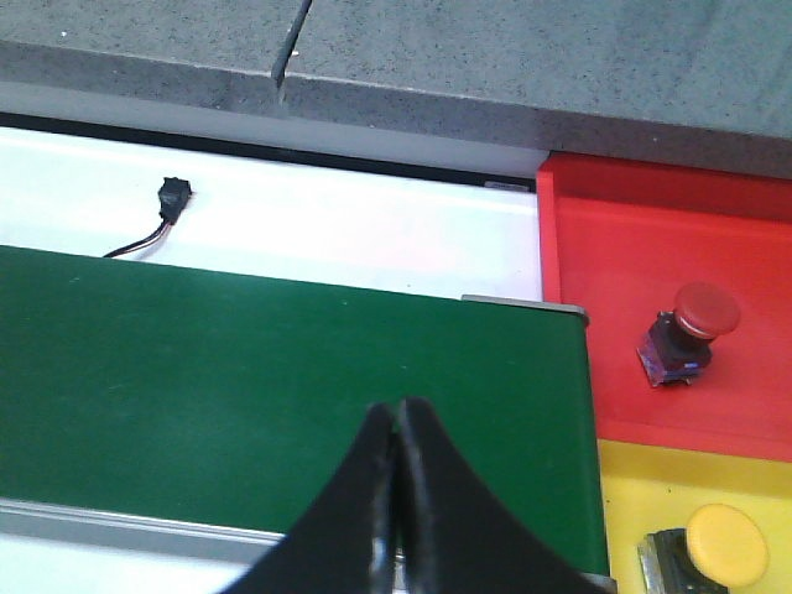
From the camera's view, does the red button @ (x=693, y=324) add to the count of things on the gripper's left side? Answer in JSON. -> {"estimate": "no"}
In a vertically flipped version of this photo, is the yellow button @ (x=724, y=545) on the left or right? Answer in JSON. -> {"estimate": "right"}
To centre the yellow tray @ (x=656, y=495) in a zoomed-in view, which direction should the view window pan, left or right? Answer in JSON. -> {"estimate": "right"}
